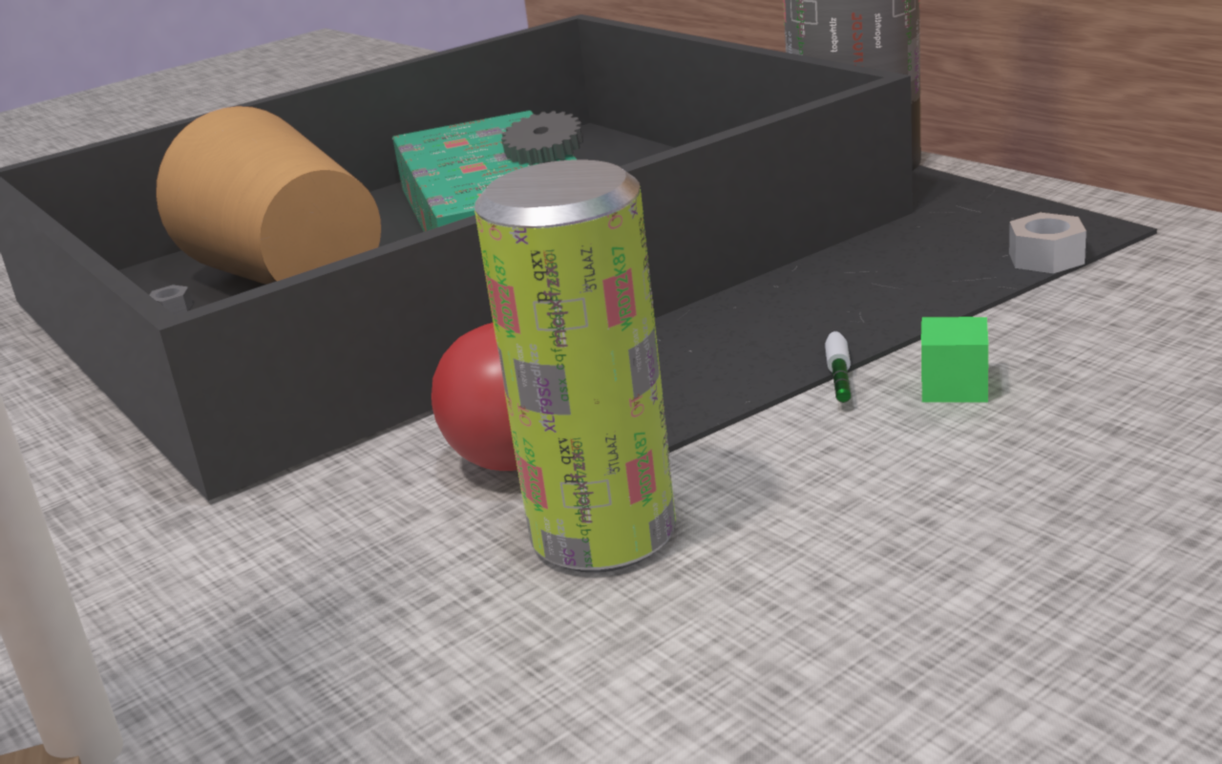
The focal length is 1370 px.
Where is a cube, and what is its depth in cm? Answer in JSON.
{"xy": [955, 360], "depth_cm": 54.4}
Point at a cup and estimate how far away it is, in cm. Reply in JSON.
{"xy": [261, 198], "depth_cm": 65.2}
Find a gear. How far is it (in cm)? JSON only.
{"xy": [542, 137], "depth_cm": 76.3}
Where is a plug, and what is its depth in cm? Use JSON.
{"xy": [838, 365], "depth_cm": 57.0}
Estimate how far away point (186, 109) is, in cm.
114.1
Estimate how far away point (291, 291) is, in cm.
53.7
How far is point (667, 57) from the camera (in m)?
0.850
